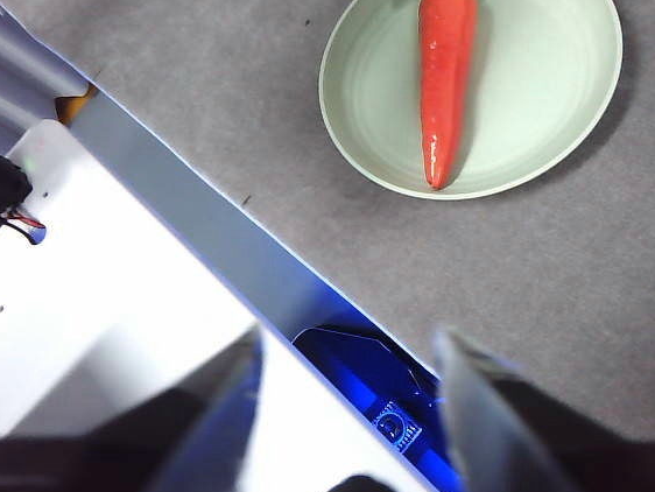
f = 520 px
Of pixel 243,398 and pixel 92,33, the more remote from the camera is pixel 92,33.
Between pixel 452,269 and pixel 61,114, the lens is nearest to pixel 452,269.
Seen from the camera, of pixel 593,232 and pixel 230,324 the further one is pixel 230,324.
